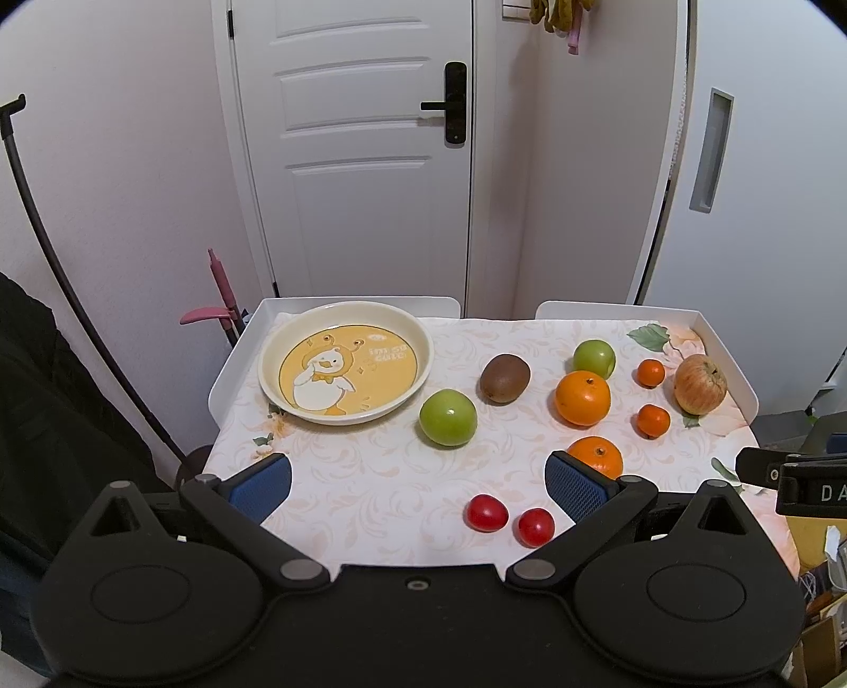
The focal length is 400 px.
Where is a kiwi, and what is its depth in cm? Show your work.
Pixel: (504, 378)
Endpoints: (487, 365), (521, 392)
Span in the image = √((521 - 487)² + (392 - 365)²) = 43 px
Actual span ≈ 4.7 cm
Distance from the camera = focal length × actual span / span in the image = 400 × 4.7 / 43 = 43.7 cm
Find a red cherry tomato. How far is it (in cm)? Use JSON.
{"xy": [486, 514], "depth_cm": 30.4}
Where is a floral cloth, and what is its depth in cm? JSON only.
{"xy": [377, 495], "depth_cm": 34.3}
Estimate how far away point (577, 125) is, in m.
0.689
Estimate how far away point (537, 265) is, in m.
1.150
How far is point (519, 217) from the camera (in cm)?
127.4
